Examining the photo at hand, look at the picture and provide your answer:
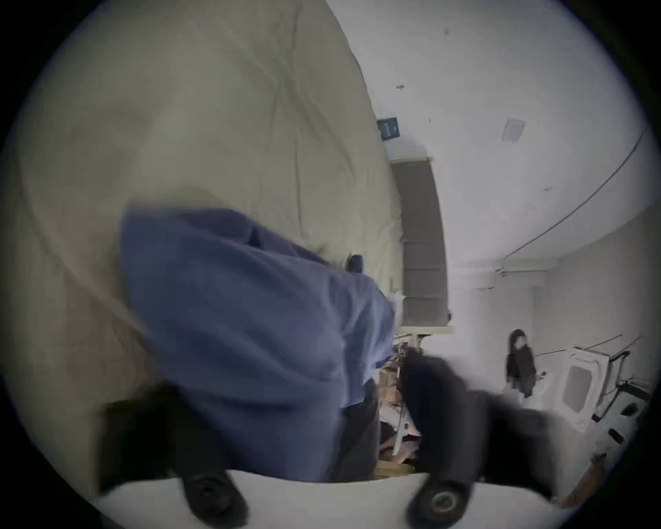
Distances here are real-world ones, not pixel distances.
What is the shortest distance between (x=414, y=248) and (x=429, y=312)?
382 mm

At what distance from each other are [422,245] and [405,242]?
101 millimetres

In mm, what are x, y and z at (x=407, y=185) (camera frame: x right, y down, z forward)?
(503, -529, 1161)

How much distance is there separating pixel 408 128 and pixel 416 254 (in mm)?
815

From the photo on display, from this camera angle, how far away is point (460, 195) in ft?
5.238

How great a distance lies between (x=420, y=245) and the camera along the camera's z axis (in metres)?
1.050

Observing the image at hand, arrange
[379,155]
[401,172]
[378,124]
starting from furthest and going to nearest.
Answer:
[401,172] → [378,124] → [379,155]

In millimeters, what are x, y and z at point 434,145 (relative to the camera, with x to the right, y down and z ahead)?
(730, -841, 1080)

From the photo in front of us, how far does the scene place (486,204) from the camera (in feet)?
5.314

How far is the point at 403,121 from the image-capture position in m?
0.937

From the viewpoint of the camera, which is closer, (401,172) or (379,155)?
(379,155)

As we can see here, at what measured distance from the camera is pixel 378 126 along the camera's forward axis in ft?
3.310

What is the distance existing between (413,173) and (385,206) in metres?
0.740

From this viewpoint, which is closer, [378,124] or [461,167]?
[378,124]

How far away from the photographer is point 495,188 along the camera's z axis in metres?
1.344

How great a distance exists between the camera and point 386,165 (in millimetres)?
884

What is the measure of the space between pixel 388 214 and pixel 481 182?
1404 mm

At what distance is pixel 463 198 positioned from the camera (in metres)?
1.632

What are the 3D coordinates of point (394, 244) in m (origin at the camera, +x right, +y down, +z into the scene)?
(0.279, -0.094, 0.835)

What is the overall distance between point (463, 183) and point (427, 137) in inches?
27.35

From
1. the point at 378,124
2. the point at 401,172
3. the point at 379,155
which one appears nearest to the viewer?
the point at 379,155

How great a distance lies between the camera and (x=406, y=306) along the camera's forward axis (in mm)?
1055

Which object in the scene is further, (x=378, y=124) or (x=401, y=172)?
(x=401, y=172)
